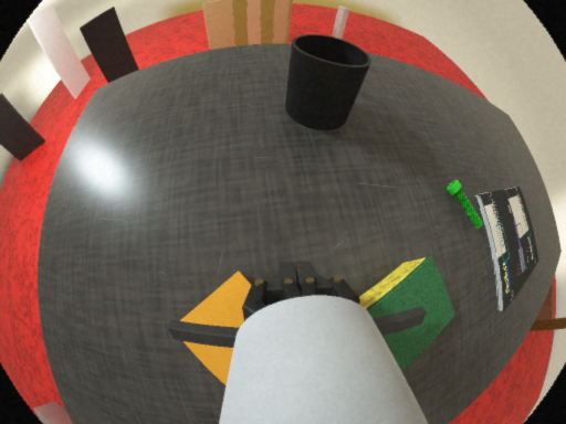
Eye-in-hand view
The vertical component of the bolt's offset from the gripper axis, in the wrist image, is 41 millimeters up.
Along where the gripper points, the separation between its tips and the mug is 39 millimeters.
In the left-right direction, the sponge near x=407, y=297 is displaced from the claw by 71 millimeters to the right.
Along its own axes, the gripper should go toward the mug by 26 millimeters to the right and 139 millimeters up.
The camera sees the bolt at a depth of 162 millimeters.
